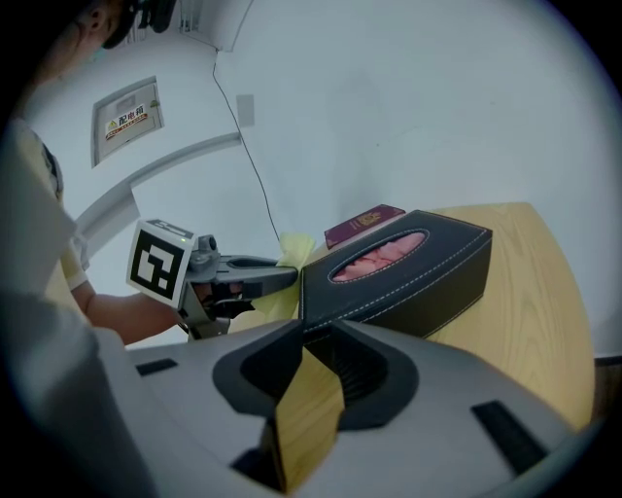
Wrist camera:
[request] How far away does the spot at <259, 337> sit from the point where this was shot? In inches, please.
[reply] Approximately 3.0 in.
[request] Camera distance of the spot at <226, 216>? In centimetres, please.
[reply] About 72.8 cm from the camera.
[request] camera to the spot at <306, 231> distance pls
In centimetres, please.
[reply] I'd estimate 86.3 cm.
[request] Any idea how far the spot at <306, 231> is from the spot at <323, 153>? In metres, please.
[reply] Somewhere around 0.446 m.
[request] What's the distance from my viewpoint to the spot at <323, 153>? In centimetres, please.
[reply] Roughly 51.9 cm from the viewpoint.
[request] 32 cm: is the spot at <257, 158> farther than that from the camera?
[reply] yes
